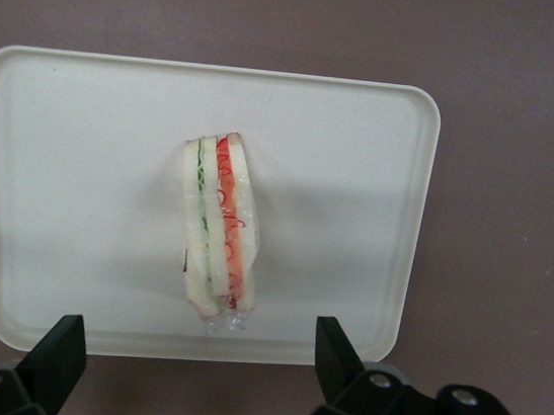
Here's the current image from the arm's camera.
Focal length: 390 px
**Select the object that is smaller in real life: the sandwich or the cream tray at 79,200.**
the sandwich

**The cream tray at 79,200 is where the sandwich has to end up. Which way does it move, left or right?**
left

